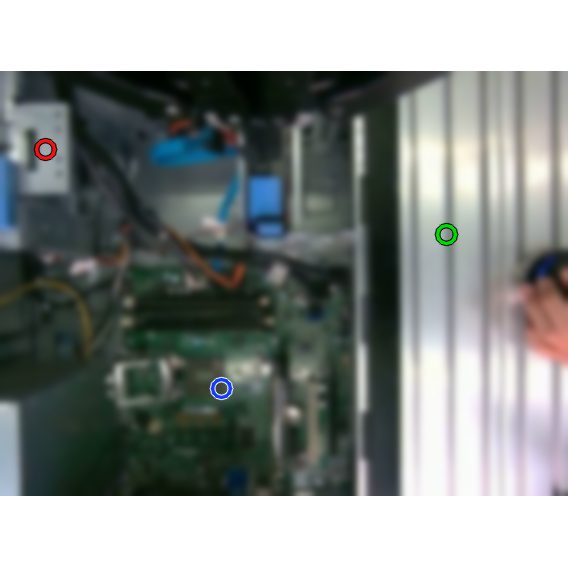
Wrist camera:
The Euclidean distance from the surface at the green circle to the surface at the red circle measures thirty-eight centimetres.
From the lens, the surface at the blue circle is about thirty-eight centimetres away.
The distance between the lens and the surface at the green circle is thirty-nine centimetres.
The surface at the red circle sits twenty-three centimetres from the camera.
